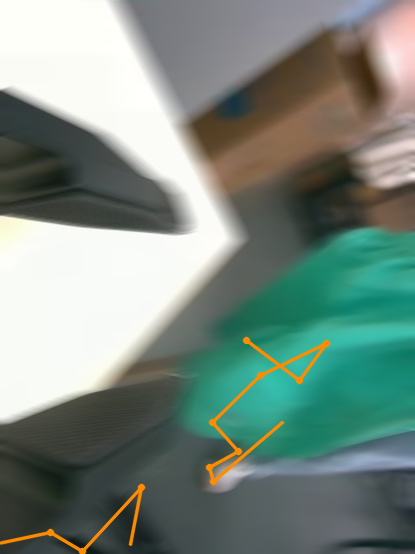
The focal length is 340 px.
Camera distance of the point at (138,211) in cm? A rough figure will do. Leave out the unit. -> 7
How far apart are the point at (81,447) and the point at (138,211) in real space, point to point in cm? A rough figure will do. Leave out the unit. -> 5
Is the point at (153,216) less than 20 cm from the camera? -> yes
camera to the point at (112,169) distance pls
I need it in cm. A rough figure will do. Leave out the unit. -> 7
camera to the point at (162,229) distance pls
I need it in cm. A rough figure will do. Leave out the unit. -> 10
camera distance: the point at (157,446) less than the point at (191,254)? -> yes
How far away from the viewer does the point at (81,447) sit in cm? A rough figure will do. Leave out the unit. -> 6
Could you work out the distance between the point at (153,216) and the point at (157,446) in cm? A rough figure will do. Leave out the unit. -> 5
